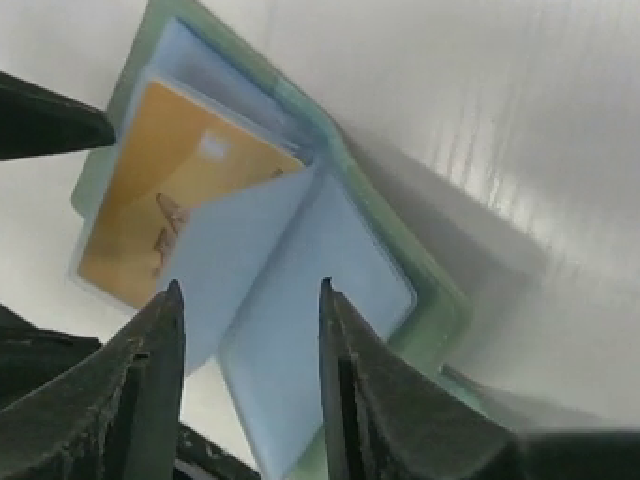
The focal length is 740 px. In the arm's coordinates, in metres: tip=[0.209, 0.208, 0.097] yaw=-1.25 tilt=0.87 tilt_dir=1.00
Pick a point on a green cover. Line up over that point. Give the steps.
Green cover: pixel (440, 315)
Spot straight below the gripper: (432, 225)
Offset right in the image ≈ 0.009 m
Offset up in the image ≈ -0.022 m
Image right, in the arm's axes = (cos(yaw), sin(yaw)) = (cos(-1.25), sin(-1.25)) = (0.315, -0.949)
Image up, in the arm's axes = (-sin(yaw), cos(yaw)) = (0.949, 0.315)
Move = offset right * image right + offset up * image up = 0.009 * (0.315, -0.949) + (-0.022) * (0.949, 0.315) = (-0.018, -0.015) m
New position = tip + move = (0.209, 0.208) + (-0.018, -0.015) = (0.191, 0.193) m
Length of the move = sqrt((-0.018)^2 + (-0.015)^2) = 0.023 m
Lined up before moving (within 0.02 m)? 0.023 >= 0.02, so no
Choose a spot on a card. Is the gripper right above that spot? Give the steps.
Card: pixel (186, 156)
Spot straight below the gripper: (432, 225)
Offset right in the image ≈ -0.068 m
Offset up in the image ≈ 0.018 m
Image right, in the arm's axes = (cos(yaw), sin(yaw)) = (cos(-1.25), sin(-1.25)) = (0.315, -0.949)
Image up, in the arm's axes = (-sin(yaw), cos(yaw)) = (0.949, 0.315)
Move = offset right * image right + offset up * image up = -0.068 * (0.315, -0.949) + 0.018 * (0.949, 0.315) = (-0.004, 0.070) m
New position = tip + move = (0.209, 0.208) + (-0.004, 0.070) = (0.205, 0.278) m
Length of the move = sqrt((-0.004)^2 + 0.070^2) = 0.070 m
Lined up (within 0.02 m)? 0.070 >= 0.02, so no
